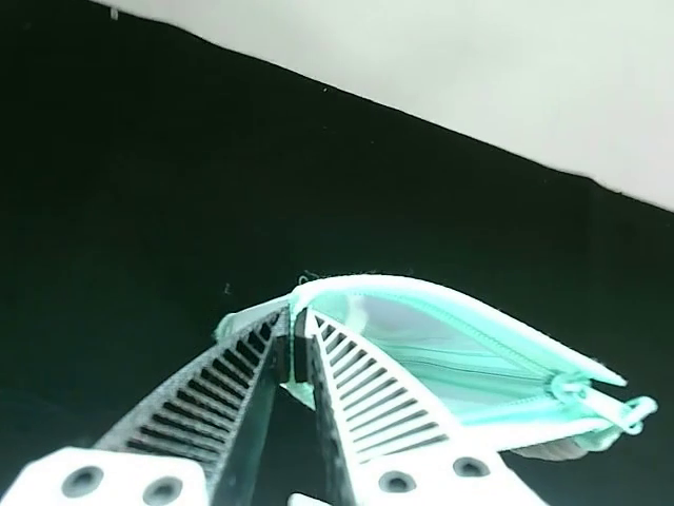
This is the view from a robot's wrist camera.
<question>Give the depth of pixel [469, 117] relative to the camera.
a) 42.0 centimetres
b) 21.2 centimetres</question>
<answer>a</answer>
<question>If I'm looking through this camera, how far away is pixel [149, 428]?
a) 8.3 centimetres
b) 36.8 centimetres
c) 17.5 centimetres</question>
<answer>a</answer>
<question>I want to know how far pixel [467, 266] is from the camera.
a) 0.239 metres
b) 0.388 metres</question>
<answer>b</answer>
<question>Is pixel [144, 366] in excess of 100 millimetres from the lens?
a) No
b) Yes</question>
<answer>b</answer>
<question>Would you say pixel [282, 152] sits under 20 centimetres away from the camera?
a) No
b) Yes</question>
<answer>a</answer>
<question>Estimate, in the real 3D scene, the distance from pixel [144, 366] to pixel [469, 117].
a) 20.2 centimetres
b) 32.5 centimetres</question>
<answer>b</answer>
